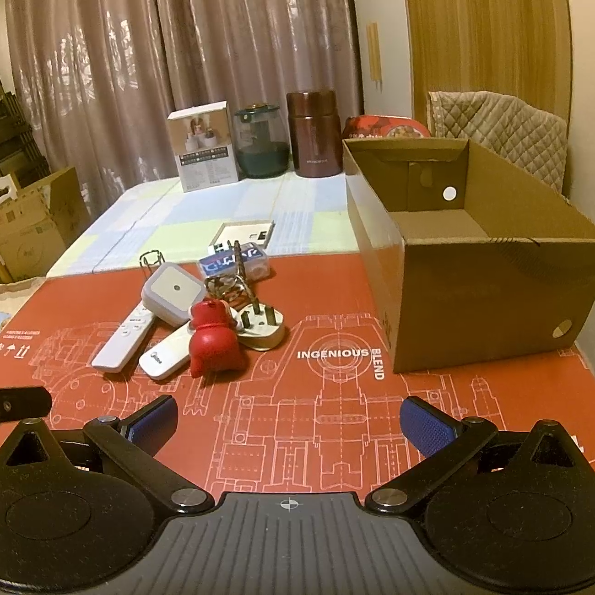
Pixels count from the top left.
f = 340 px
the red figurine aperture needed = 42 millimeters.
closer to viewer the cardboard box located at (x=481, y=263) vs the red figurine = The cardboard box.
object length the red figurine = 65 millimeters.
